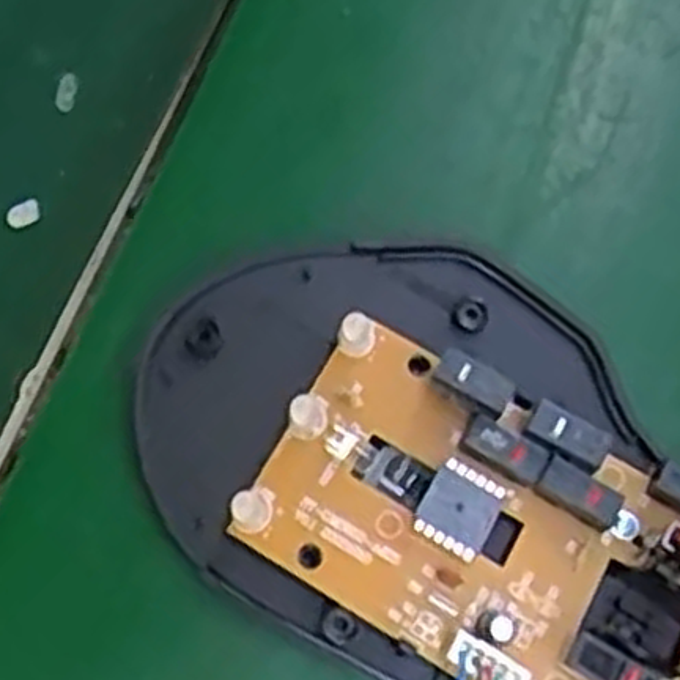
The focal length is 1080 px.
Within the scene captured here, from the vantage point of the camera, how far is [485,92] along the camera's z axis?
22.0 centimetres

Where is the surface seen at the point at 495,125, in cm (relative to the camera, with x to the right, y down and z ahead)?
(3.1, -4.4, 21.8)

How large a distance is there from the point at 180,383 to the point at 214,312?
0.014 metres

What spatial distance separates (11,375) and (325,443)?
2.28 inches

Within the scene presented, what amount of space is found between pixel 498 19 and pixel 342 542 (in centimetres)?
11.5

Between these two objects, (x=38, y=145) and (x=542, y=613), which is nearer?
(x=542, y=613)

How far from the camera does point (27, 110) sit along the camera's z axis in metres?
0.215

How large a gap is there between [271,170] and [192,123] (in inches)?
0.84

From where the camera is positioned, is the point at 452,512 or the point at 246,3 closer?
the point at 452,512

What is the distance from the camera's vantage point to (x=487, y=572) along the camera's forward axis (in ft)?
0.603

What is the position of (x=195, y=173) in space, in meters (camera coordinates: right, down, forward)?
(-0.030, -0.034, 0.217)

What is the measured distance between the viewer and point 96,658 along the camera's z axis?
0.185 meters

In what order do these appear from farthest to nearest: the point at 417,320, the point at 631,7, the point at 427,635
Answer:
1. the point at 631,7
2. the point at 417,320
3. the point at 427,635

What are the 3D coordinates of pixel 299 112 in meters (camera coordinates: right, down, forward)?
(-0.008, -0.047, 0.220)

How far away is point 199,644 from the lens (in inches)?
7.31

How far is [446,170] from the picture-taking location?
0.213m

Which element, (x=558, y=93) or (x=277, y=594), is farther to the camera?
(x=558, y=93)

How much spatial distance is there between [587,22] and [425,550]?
0.117 m

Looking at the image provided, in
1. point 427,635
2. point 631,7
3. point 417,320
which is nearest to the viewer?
point 427,635

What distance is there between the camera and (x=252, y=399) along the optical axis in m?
0.196

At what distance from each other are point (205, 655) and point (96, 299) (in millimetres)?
71

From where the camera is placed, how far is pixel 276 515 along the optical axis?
186 mm

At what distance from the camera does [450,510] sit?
185 millimetres
